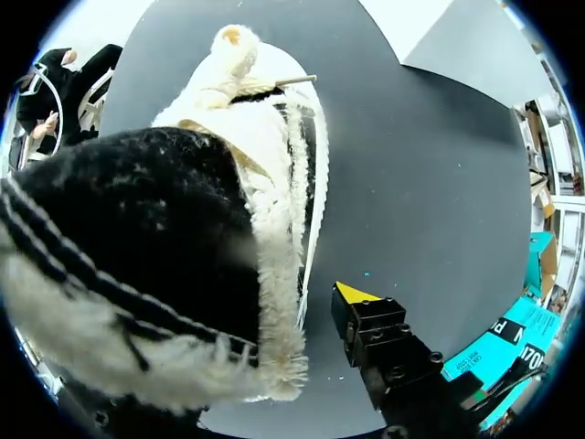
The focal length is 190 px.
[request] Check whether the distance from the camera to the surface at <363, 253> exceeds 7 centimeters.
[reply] yes
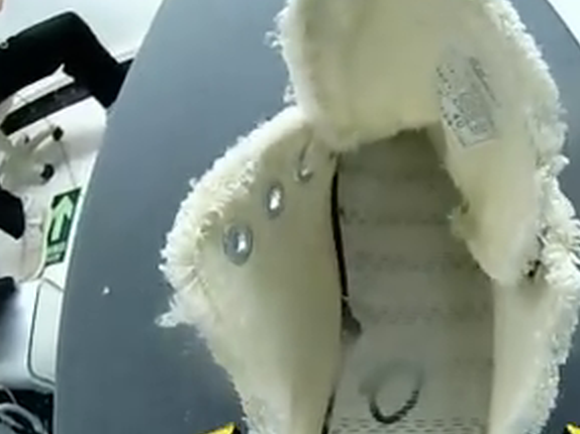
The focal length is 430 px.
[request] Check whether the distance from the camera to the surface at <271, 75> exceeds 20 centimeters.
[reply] yes
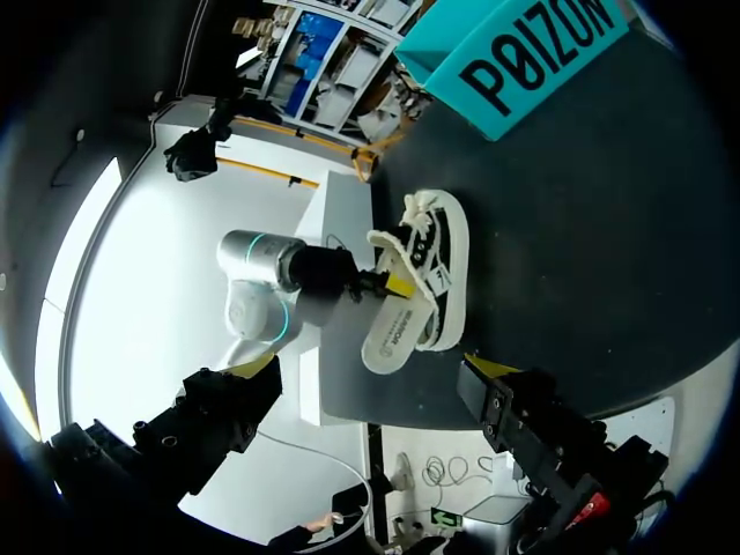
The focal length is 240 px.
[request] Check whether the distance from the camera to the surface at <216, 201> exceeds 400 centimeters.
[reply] no
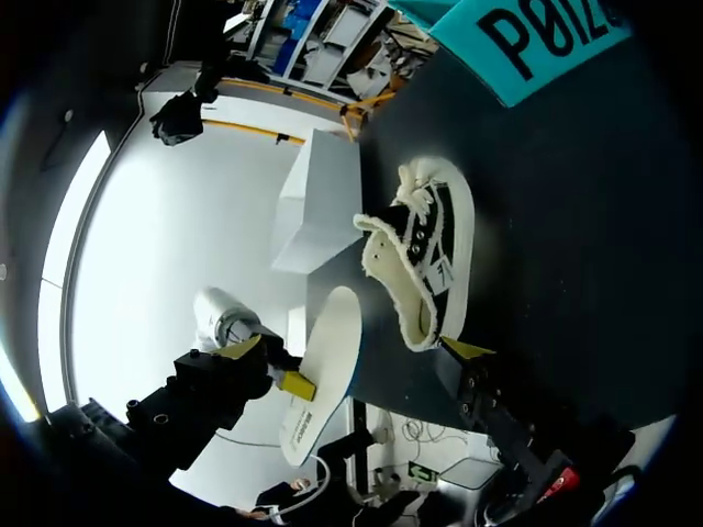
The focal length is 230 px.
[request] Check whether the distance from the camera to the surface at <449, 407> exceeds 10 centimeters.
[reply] yes
